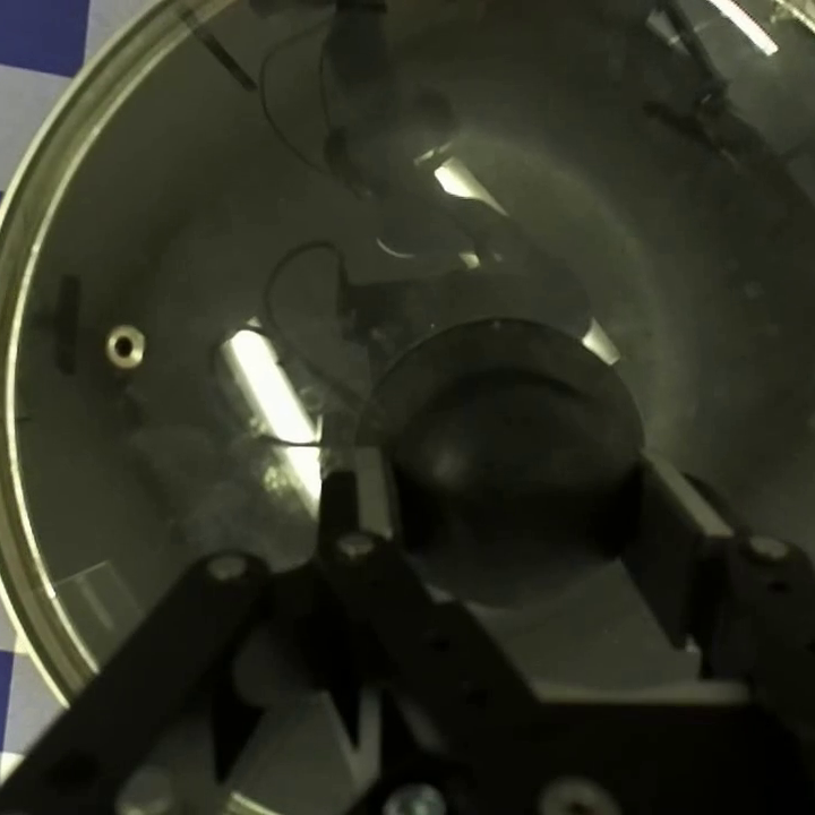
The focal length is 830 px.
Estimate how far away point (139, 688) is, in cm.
9.4
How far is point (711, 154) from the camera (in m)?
0.202
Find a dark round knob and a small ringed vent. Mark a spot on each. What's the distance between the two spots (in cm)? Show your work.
Dark round knob: at (513, 409), depth ≈ 15.4 cm
Small ringed vent: at (123, 346), depth ≈ 21.2 cm
Offset across the image ≈ 9.0 cm
Depth offset = 21.2 - 15.4 = 5.8 cm
Distance = √(offset across the image² + depth offset²) = √(9.0² + 5.8²) = 10.7 cm
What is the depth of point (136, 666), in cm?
9.8
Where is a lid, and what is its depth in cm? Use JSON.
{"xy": [258, 249], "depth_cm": 20.8}
